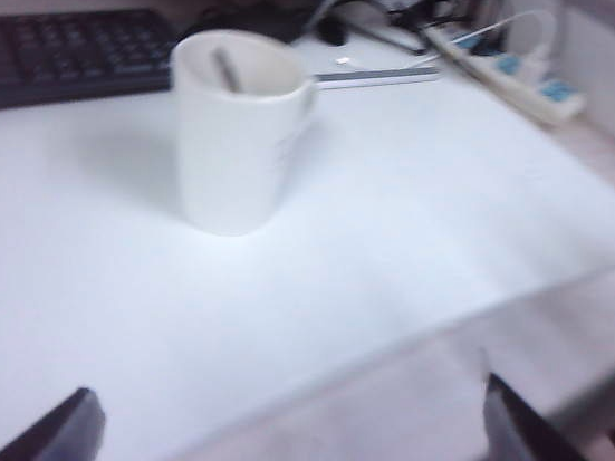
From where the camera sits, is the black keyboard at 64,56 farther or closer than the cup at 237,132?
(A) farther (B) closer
A
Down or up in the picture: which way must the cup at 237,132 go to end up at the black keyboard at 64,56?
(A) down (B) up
B
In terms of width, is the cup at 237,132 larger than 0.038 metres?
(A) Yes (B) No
A
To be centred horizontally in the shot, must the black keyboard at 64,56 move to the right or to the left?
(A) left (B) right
B
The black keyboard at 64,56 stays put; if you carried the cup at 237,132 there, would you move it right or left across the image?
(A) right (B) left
B
